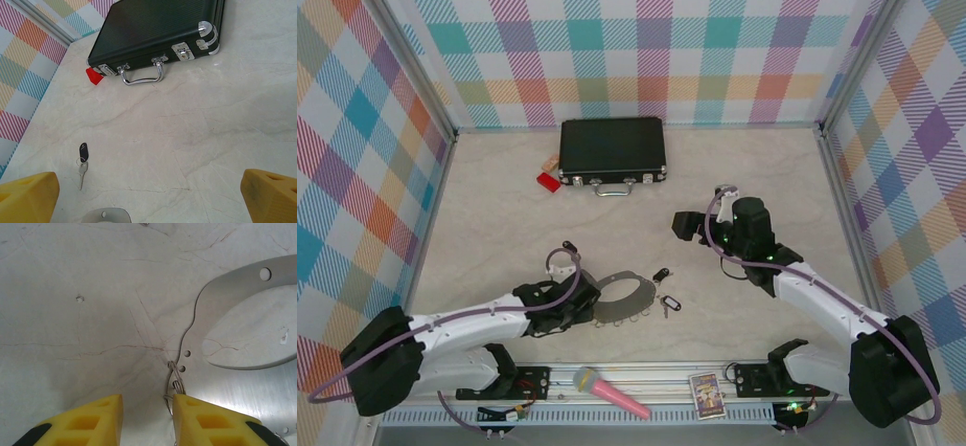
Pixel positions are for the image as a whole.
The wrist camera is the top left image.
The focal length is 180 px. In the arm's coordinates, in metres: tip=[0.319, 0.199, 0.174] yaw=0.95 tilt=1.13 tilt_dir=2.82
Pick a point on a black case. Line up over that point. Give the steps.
Black case: at (157, 32)
Going straight down, the gripper lands at: (225, 207)
Offset right in the image ≈ -0.032 m
Offset up in the image ≈ 0.267 m
Image right, in the arm's axes = (cos(yaw), sin(yaw)) = (cos(0.95), sin(0.95)) = (0.582, 0.813)
Image up, in the arm's axes = (-sin(yaw), cos(yaw)) = (-0.813, 0.582)
Move = offset right * image right + offset up * image up = -0.032 * (0.582, 0.813) + 0.267 * (-0.813, 0.582) = (-0.236, 0.129) m
New position = tip + move = (0.319, 0.199) + (-0.236, 0.129) = (0.083, 0.328) m
Length of the move = sqrt((-0.236)^2 + 0.129^2) = 0.269 m
Lined up before the move (within 0.02 m)? 0.269 >= 0.02, so no
